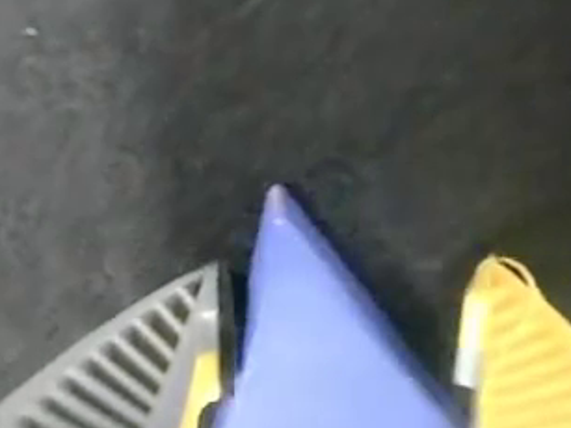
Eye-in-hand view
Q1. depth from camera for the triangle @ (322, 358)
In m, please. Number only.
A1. 0.113

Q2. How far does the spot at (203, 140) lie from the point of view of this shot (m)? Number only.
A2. 0.093

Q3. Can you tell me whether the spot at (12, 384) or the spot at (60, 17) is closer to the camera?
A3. spot at (60, 17)

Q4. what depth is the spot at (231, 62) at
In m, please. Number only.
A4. 0.089

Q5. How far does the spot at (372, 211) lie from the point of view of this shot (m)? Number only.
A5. 0.102

